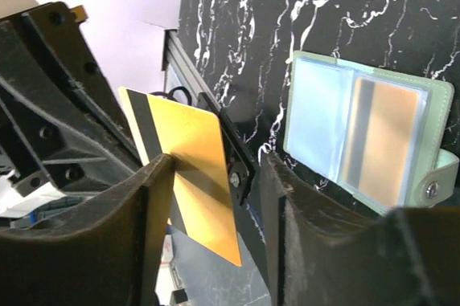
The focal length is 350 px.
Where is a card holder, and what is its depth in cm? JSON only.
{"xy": [366, 112], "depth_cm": 25.7}
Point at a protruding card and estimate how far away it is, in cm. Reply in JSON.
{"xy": [174, 128], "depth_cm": 13.7}
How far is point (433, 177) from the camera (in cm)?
18.2
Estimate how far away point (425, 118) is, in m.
0.217
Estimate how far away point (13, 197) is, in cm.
45.8
